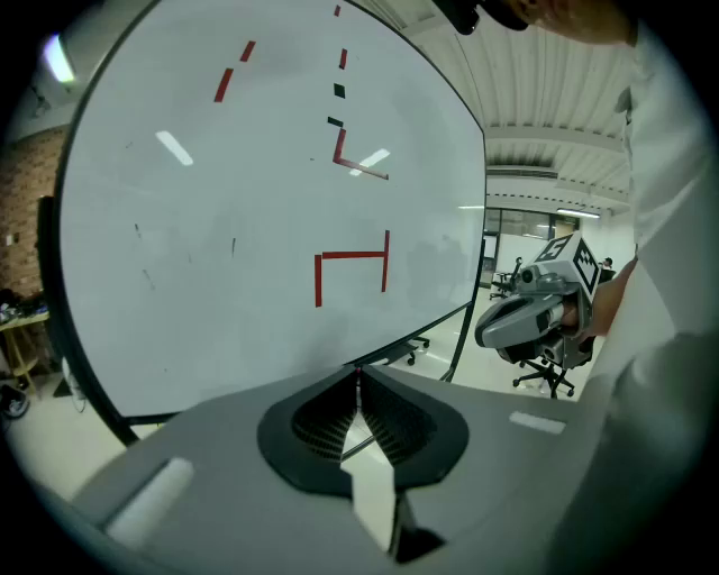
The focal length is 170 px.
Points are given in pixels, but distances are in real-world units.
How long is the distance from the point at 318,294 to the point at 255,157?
7.86 inches

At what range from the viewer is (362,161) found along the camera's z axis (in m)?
0.243

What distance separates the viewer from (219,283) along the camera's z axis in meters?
0.160

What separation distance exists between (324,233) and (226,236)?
0.125m

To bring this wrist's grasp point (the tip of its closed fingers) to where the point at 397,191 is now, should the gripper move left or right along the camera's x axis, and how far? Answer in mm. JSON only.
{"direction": "right", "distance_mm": 63}

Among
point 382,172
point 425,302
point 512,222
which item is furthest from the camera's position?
point 512,222

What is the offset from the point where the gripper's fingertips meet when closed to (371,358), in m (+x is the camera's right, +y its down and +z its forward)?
(0.015, 0.112, 0.247)

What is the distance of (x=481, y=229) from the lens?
0.732 meters

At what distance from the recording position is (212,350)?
0.535 ft

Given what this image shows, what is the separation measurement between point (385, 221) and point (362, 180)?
8.7 cm

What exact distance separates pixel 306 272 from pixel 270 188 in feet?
0.387

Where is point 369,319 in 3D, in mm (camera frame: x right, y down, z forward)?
(16, 69, 330)

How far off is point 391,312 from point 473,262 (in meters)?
0.598

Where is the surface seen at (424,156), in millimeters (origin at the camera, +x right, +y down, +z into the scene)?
(152, -309, 338)

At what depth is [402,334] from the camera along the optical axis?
42.4 cm

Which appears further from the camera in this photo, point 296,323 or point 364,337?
point 364,337

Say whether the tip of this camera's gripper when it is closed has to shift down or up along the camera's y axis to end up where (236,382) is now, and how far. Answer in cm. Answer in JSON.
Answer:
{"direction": "down", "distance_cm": 8.5}

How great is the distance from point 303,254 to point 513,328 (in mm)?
267

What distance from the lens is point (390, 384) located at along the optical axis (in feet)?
0.273

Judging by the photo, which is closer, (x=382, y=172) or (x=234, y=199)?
(x=234, y=199)

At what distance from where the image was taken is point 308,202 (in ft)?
0.681

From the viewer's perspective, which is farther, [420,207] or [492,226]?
[492,226]

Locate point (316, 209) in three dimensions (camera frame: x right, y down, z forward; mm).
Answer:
(-61, -103, 217)

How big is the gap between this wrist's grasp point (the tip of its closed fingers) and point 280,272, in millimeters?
162

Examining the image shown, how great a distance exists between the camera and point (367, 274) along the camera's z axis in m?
0.303

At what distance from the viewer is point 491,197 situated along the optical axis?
10.219 feet

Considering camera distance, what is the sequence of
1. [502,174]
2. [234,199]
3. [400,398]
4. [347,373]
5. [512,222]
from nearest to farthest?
[400,398] < [347,373] < [234,199] < [502,174] < [512,222]
